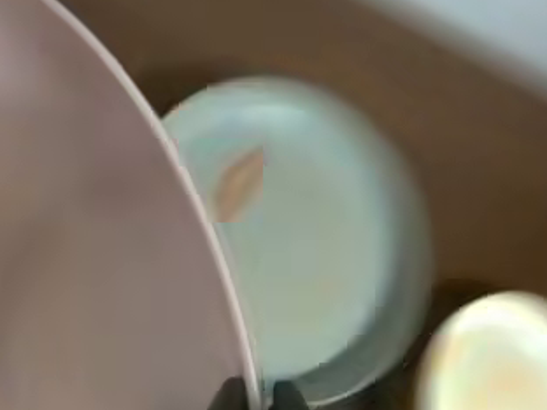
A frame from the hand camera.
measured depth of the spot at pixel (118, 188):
4.6 inches
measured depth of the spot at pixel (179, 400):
4.3 inches
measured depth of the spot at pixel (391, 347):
14.6 inches
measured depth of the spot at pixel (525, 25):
21.1 inches
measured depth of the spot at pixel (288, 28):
19.7 inches
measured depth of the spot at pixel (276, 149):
15.0 inches
